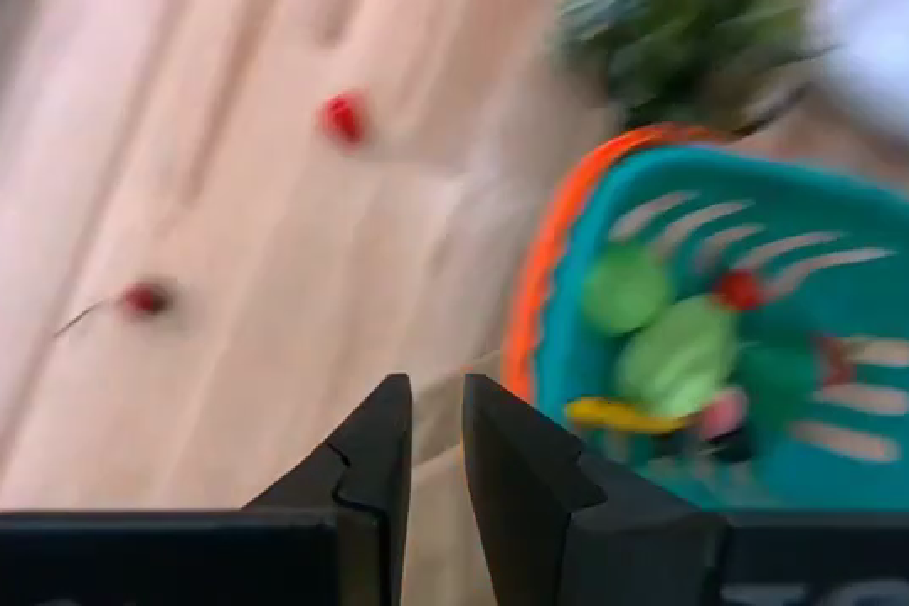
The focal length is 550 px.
**Question:** narrower than 1 cm, the small red ball at (738, 292)?
(A) No
(B) Yes
**Answer:** A

